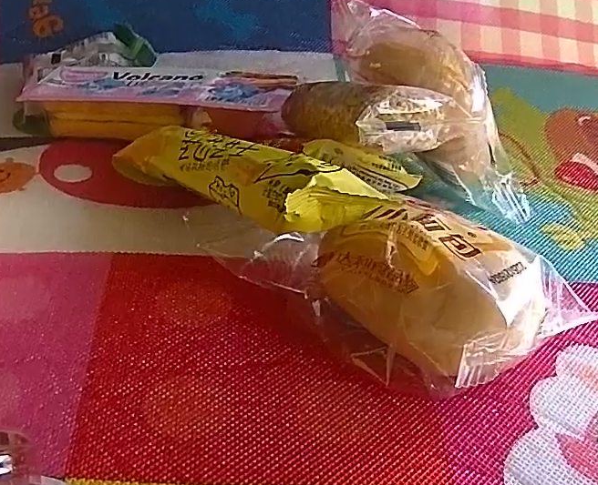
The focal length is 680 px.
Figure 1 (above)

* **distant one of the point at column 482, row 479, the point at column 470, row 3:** the point at column 470, row 3
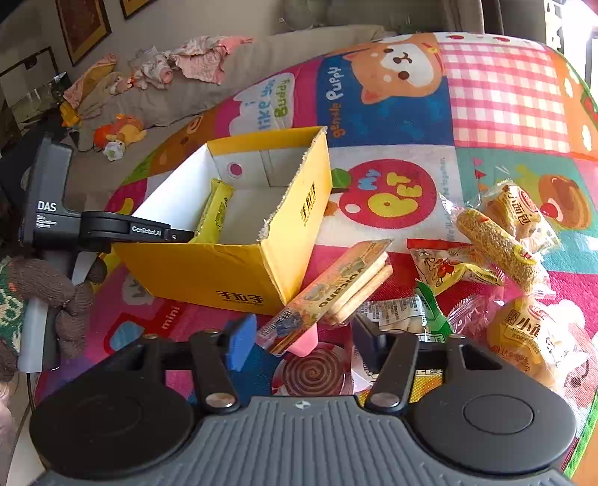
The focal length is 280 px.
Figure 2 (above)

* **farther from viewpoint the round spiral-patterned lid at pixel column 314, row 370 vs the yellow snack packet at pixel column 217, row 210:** the yellow snack packet
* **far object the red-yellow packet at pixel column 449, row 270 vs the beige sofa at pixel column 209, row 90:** the beige sofa
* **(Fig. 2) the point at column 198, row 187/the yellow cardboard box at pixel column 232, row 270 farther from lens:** the point at column 198, row 187
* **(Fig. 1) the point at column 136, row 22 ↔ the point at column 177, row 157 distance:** 0.17m
